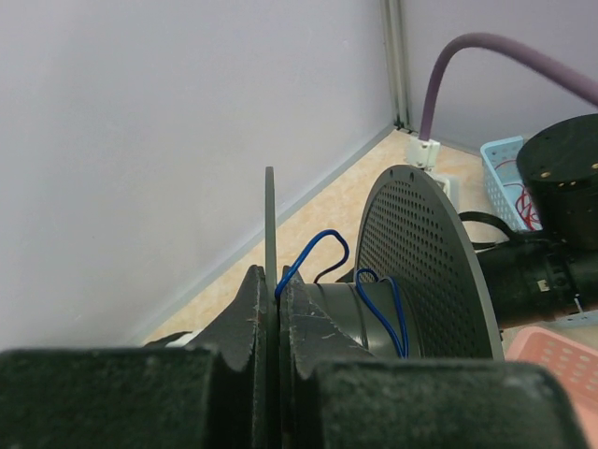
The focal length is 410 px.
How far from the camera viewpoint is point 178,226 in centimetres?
66.7

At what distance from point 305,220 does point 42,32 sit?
48.8 centimetres

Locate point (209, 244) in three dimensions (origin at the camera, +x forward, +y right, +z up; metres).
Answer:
(0.727, -0.163, -0.037)

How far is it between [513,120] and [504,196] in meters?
0.245

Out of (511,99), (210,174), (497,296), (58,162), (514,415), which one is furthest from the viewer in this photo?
(511,99)

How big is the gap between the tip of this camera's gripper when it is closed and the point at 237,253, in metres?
0.611

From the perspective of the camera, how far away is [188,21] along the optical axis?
54.2cm

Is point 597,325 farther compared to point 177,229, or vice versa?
point 177,229

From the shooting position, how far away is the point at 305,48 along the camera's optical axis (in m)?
0.687

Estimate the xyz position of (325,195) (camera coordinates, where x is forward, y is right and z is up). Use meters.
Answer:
(0.792, 0.050, 0.055)

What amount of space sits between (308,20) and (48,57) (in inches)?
15.92

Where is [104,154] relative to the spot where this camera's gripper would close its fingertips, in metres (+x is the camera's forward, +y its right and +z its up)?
(0.391, -0.260, 0.115)

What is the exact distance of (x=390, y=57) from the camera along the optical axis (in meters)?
0.822

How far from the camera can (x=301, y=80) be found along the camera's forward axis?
0.712 m

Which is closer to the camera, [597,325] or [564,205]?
[564,205]

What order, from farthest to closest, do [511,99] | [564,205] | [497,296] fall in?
[511,99]
[497,296]
[564,205]

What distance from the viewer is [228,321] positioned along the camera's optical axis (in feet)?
0.309

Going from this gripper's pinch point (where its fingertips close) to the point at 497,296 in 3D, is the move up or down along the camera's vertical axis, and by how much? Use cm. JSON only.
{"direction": "down", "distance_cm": 2.7}

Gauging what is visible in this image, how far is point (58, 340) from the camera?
60.6cm

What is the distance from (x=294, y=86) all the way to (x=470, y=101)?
343 mm

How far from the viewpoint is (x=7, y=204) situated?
486mm

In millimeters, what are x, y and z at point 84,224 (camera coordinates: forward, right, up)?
(562, -309, -1)

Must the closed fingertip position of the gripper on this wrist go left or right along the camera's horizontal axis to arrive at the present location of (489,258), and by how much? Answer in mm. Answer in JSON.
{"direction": "right", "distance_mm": 135}

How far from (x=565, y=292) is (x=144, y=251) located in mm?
570

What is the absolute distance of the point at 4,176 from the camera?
471mm

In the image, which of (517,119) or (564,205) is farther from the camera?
(517,119)

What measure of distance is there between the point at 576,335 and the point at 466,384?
1.900 ft
